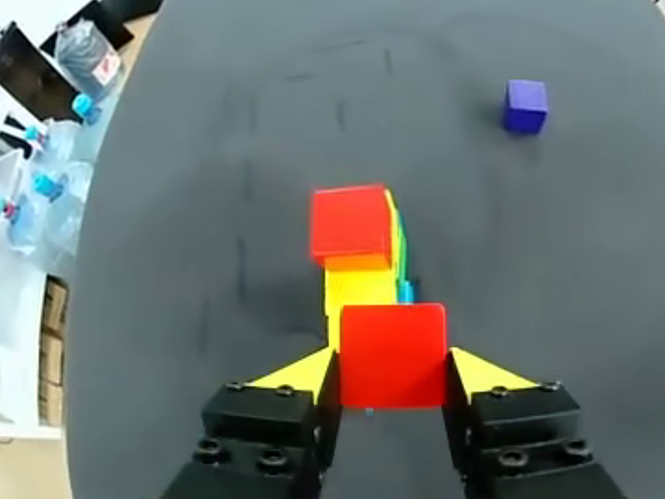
Query: Does a 18 millimeters opening suffice to grasp the red cube across its width? Return a boolean.
Result: false
Query: Need depth of the red cube from the camera. Give it in mm. Tell me briefly.
Result: It's about 104 millimeters away.
